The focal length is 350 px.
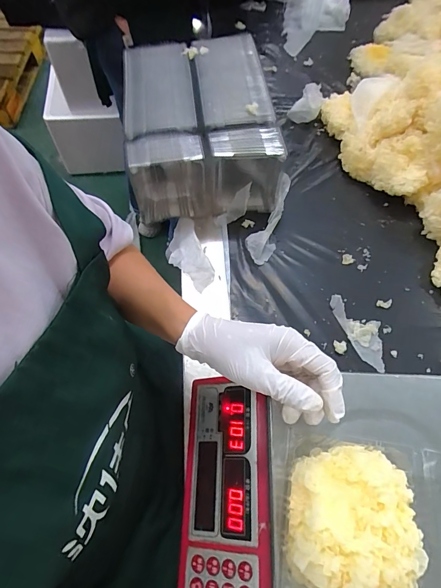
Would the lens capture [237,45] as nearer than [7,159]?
No

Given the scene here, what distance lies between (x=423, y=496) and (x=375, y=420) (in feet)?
0.241

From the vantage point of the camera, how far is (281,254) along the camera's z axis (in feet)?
1.908

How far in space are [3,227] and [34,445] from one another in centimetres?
14.5

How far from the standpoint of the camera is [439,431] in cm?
35.1

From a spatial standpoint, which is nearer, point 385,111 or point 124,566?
point 124,566

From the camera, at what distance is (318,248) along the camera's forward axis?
59.3 cm

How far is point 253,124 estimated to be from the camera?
0.533m

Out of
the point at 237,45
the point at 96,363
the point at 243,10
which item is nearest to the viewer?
the point at 96,363

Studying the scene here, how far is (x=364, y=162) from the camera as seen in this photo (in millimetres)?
629

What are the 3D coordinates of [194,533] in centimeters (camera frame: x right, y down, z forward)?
(-2.7, 24.7, 36.0)

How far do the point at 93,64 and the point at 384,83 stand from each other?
2.957 ft

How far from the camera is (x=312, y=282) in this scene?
55.9 cm

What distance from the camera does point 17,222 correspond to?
0.774ft

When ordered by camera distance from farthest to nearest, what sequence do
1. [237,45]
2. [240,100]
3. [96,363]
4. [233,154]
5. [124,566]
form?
[237,45] > [240,100] > [233,154] > [124,566] > [96,363]

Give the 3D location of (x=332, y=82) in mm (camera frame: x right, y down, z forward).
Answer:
(272, -515, 850)

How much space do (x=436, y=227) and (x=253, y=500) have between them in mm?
509

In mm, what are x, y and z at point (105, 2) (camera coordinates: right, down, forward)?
(-262, -663, 795)

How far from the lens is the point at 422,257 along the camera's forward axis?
588 millimetres

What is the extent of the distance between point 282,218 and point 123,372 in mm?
405

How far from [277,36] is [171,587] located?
1.249 meters

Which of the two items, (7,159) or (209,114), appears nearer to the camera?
(7,159)

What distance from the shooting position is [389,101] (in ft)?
2.134
